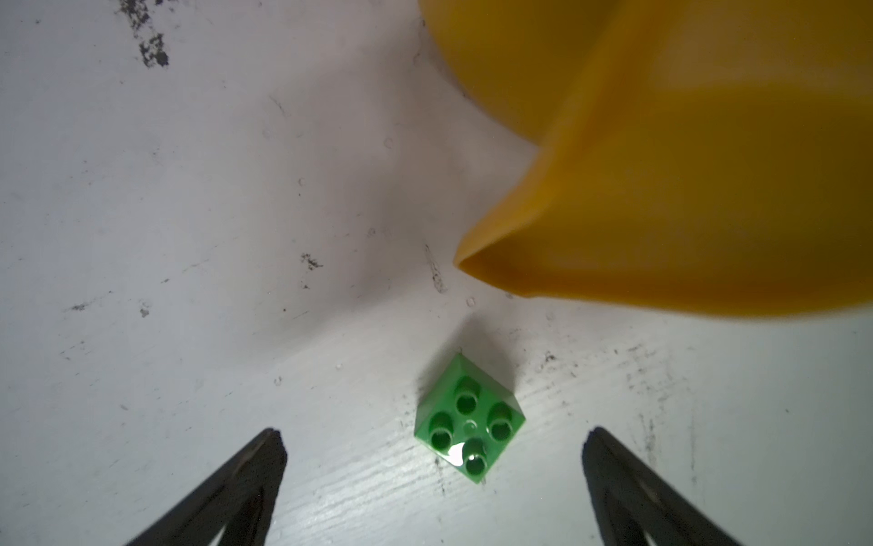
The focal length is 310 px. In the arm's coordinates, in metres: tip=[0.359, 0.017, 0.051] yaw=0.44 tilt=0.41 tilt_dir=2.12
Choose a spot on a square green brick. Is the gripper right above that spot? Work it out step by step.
Square green brick: pixel (468, 416)
Where the gripper would land: (438, 407)
Offset right in the picture ≈ 0.011 m
Offset up in the picture ≈ -0.002 m
Picture right, in the arm's axes = (cos(yaw), sin(yaw)) = (cos(0.44), sin(0.44)) = (0.905, 0.426)
Picture up, in the arm's axes = (-sin(yaw), cos(yaw)) = (-0.426, 0.905)
Move = offset right × picture right + offset up × picture up = 0.011 × (0.905, 0.426) + (-0.002) × (-0.426, 0.905) = (0.011, 0.003) m
Target = tip + move = (0.359, 0.017) + (0.011, 0.003) = (0.370, 0.020) m
Length of the move = √(0.011² + 0.003²) = 0.011 m
Lined up (within 0.02 m)? 0.011 < 0.02, so yes
